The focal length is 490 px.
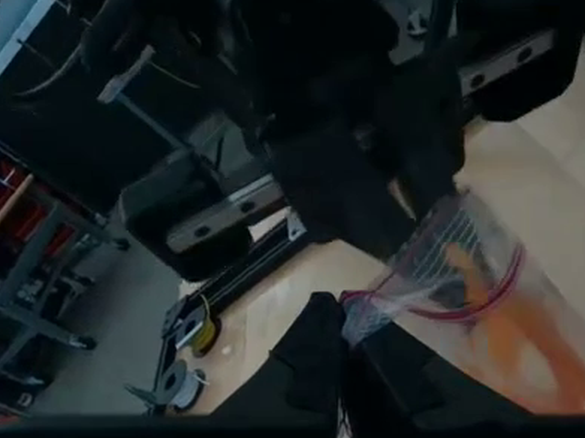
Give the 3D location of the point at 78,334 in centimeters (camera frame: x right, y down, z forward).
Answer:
(-154.1, 83.2, 348.4)

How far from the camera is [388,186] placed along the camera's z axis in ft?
0.549

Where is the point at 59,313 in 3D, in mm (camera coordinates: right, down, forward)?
(-1874, 759, 3888)

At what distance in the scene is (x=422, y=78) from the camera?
0.167 m

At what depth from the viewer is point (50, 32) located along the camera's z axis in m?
3.930

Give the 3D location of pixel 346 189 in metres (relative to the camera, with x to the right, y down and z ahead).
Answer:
(0.018, -0.010, 0.165)

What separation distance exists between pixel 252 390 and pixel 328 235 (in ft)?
0.403

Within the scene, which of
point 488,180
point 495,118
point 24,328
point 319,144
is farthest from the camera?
point 24,328

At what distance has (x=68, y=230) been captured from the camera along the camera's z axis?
12.756ft

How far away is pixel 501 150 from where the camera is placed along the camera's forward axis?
52.4 cm

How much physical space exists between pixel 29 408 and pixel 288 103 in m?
3.929

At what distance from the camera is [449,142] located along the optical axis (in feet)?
0.557

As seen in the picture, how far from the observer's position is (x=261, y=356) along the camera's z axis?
24.09 inches

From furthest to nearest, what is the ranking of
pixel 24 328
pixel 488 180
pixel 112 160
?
pixel 112 160, pixel 24 328, pixel 488 180

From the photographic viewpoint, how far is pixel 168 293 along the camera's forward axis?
2.887 metres

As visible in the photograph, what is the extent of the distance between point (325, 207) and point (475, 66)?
0.080m

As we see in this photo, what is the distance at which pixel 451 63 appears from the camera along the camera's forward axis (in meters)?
0.171

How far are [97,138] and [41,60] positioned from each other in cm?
76.9

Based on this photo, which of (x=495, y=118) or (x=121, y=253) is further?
(x=121, y=253)

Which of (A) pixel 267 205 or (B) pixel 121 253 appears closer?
(A) pixel 267 205

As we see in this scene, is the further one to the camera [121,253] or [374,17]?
[121,253]

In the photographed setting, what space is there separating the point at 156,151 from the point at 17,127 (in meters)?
1.172

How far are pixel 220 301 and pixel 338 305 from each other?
67.5 centimetres
